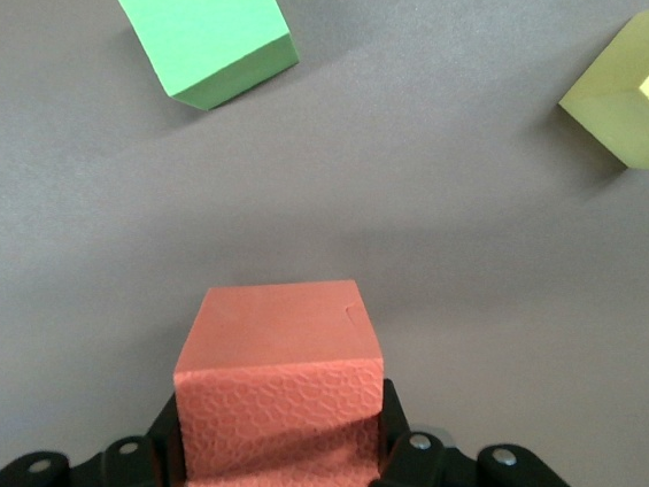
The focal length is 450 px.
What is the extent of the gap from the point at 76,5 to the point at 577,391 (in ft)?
1.24

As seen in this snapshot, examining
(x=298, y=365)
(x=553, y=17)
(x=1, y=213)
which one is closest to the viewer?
(x=298, y=365)

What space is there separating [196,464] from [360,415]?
0.05m

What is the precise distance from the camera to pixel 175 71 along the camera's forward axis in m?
0.19

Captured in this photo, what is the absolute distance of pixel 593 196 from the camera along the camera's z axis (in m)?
0.26

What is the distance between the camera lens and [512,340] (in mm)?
281

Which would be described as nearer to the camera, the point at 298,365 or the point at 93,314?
the point at 298,365

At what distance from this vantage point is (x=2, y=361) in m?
0.28

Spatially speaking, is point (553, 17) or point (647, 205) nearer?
point (553, 17)

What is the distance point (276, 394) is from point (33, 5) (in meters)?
0.25

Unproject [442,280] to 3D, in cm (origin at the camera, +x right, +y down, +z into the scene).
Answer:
(7.2, 2.3, 27.2)

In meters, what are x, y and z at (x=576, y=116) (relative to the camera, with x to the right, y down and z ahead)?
(0.140, -0.071, 0.247)

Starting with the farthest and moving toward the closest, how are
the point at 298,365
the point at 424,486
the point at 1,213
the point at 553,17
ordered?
the point at 1,213 > the point at 553,17 > the point at 298,365 > the point at 424,486

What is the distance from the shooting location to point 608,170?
0.26 m

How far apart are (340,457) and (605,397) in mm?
245

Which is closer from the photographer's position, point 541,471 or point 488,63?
point 541,471

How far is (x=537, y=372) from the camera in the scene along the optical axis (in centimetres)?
28.7

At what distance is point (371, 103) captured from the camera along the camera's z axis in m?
0.25

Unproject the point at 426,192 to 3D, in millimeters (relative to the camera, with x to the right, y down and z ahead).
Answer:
(59, -30, 260)

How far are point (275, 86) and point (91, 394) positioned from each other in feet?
0.75

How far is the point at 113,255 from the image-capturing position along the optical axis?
26.7 cm

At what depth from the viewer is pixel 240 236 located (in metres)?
0.27

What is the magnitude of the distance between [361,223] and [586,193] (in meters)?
0.13
